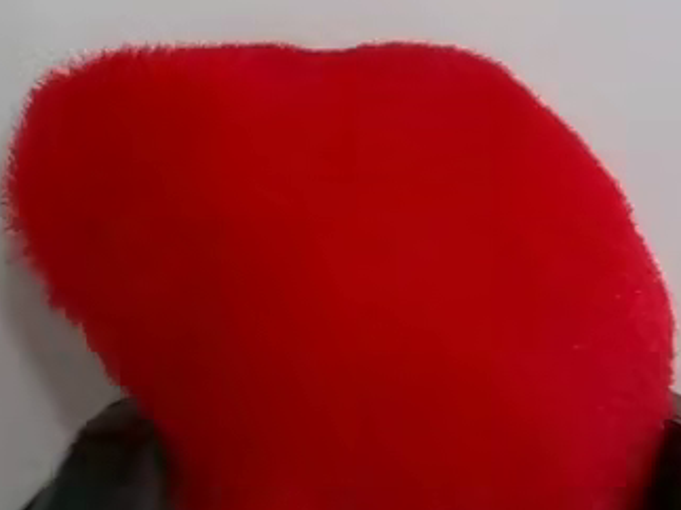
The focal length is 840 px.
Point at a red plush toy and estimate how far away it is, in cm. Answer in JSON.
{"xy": [372, 291], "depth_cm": 7.4}
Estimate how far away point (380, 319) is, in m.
0.07
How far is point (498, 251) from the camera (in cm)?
7.8
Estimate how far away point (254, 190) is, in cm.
7.6
